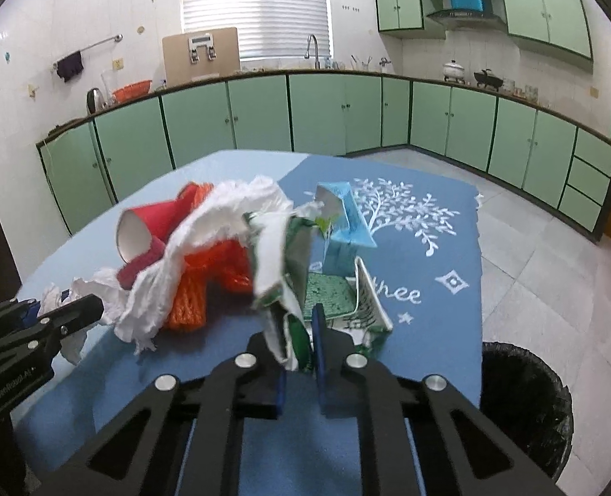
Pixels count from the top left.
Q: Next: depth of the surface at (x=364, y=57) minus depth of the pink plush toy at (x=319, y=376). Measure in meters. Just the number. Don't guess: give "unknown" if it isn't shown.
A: unknown
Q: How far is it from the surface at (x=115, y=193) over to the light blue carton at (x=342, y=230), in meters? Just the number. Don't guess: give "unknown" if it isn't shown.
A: 1.6
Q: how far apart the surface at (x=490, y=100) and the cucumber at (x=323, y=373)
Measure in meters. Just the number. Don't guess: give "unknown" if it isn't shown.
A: unknown
